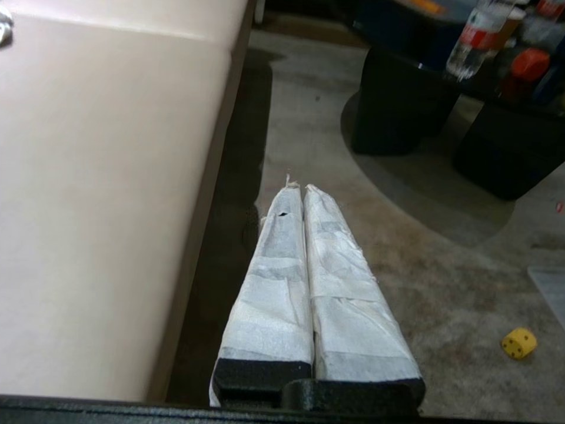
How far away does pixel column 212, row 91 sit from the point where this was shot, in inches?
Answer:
24.9 in
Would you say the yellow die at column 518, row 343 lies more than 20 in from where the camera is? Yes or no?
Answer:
Yes
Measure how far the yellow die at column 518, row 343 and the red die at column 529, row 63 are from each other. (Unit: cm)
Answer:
61.2 cm
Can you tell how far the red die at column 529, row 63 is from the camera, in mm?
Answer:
849 mm
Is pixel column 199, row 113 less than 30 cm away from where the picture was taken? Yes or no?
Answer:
No
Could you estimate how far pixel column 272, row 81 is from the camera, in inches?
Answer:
63.3 in
